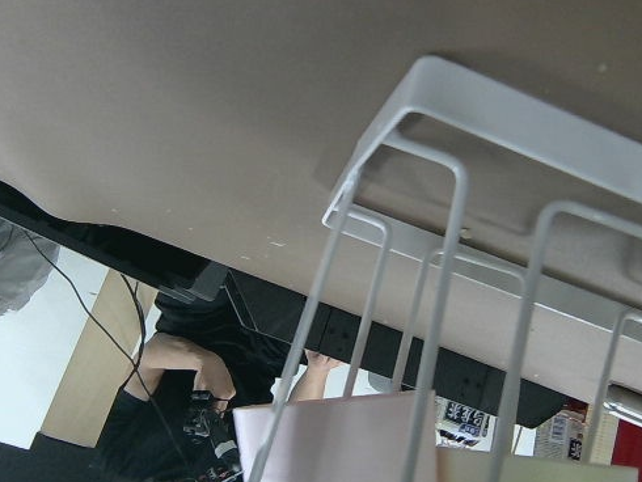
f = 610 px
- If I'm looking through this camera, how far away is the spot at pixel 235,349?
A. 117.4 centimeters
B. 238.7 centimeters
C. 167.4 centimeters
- C.
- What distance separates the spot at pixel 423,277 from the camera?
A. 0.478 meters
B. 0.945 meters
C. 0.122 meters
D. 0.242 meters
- D.
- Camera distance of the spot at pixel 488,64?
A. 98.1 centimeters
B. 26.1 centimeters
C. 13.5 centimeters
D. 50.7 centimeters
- C.
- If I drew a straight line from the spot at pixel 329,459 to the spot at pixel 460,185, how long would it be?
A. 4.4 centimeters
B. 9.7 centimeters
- B.
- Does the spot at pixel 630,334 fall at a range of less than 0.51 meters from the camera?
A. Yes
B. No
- A.
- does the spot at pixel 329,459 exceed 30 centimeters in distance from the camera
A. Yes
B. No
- B.
